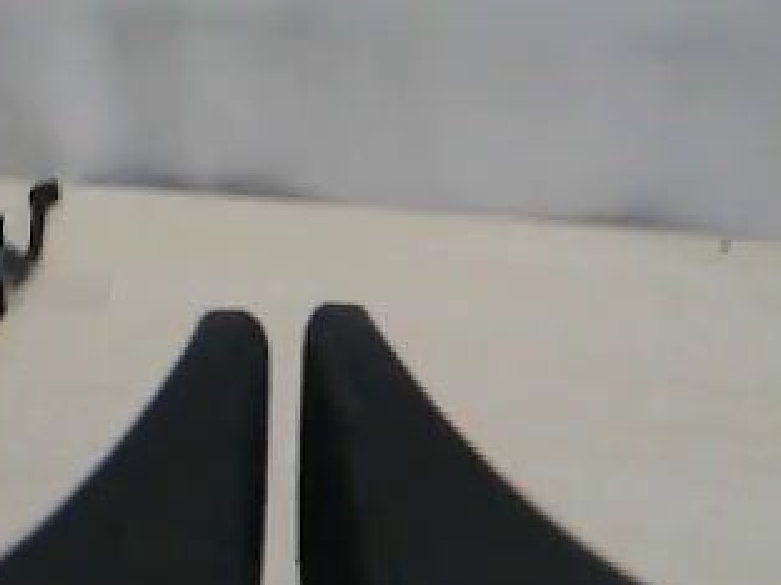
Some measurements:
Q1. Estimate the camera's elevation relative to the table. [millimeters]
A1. 351

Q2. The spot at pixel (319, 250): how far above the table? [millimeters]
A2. 0

